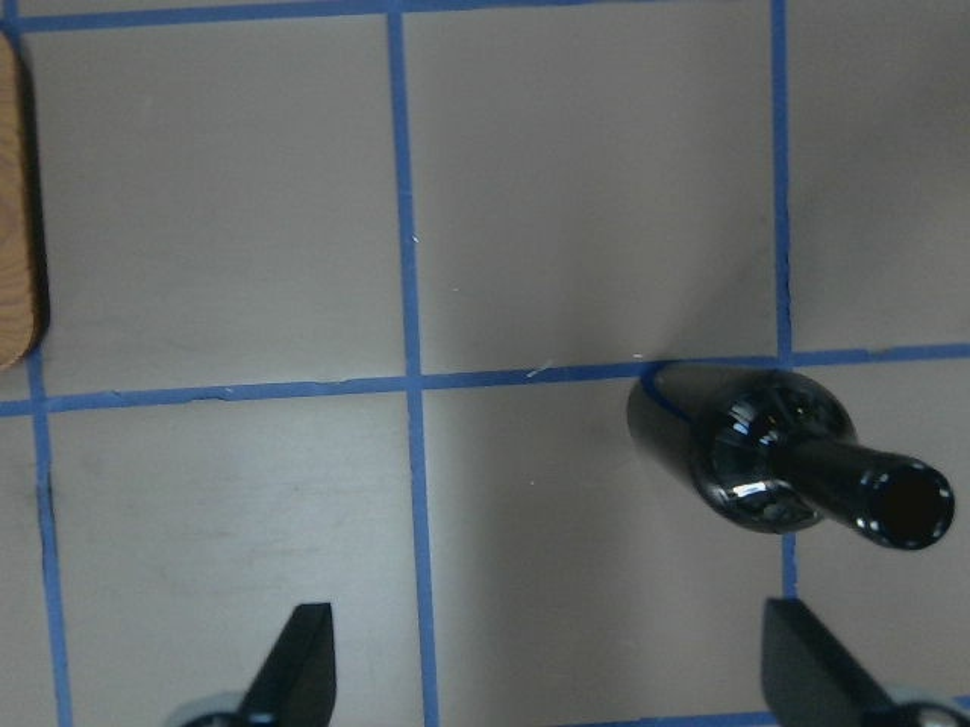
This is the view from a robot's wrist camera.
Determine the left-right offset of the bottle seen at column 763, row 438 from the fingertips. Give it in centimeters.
Right by 10.0 cm.
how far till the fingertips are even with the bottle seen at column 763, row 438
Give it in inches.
5.1 in.
